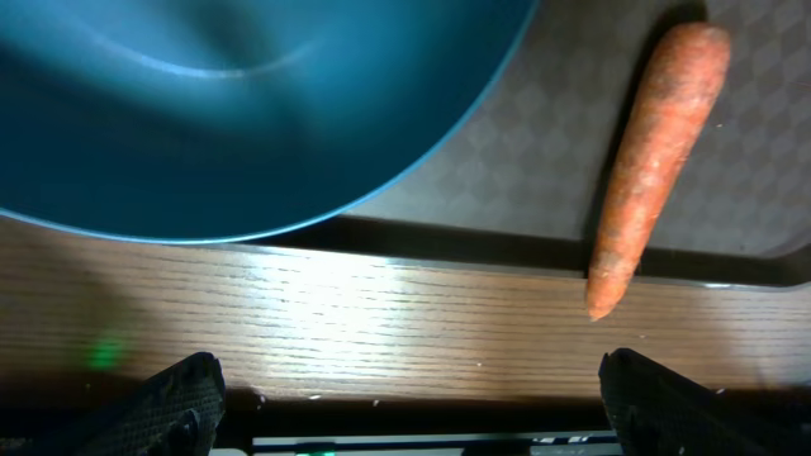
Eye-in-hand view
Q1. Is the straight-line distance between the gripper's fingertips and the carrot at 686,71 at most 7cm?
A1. No

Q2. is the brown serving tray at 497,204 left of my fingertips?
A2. No

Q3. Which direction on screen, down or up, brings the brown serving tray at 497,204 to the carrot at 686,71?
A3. Up

